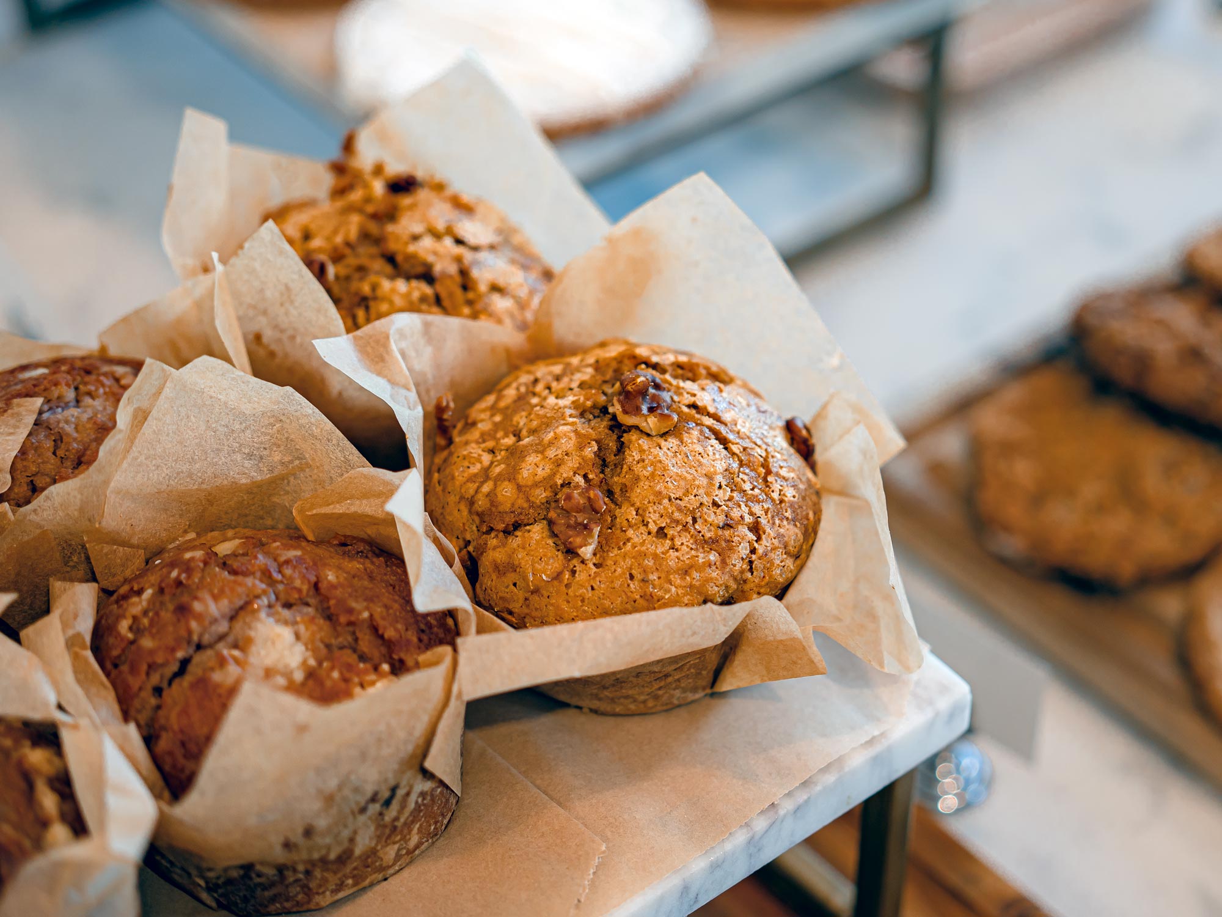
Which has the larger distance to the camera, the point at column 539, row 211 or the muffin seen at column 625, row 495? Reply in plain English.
For the point at column 539, row 211 versus the muffin seen at column 625, row 495, the deeper object is the point at column 539, row 211.
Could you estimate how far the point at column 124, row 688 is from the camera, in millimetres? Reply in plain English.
In camera coordinates, the point at column 124, row 688 has a depth of 321 mm.
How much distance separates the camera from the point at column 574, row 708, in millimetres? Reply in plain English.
Looking through the camera, the point at column 574, row 708 is about 367 mm away.
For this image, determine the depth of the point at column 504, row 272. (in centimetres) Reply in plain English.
In camera coordinates, the point at column 504, row 272 has a depth of 40.6 cm.
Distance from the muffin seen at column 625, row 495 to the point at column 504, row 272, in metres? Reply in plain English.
The estimated distance from the muffin seen at column 625, row 495 to the point at column 504, row 272 is 0.082 m.
